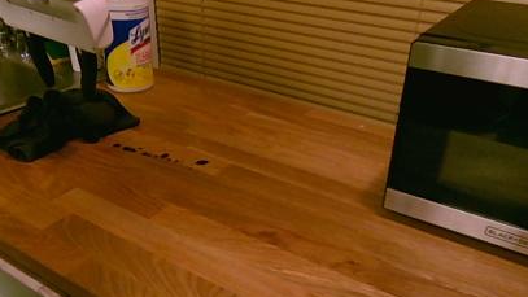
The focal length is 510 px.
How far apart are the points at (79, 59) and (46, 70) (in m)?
0.102
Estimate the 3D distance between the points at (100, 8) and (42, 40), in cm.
15.5
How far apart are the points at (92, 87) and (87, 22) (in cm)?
12.8
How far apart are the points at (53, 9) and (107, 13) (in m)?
0.077
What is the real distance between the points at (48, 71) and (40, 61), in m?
0.023
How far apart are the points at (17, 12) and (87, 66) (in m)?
0.128
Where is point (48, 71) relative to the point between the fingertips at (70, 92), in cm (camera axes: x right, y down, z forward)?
-3.4, -3.3, -0.1
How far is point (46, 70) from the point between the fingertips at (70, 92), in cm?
5.0
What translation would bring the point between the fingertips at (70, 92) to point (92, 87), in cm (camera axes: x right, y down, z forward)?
4.4, -0.1, -3.5
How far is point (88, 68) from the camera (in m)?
0.746
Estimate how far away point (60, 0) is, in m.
0.663
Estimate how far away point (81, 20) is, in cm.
67.4
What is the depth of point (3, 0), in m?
0.745
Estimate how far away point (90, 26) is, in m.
0.669
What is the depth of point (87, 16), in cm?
66.1
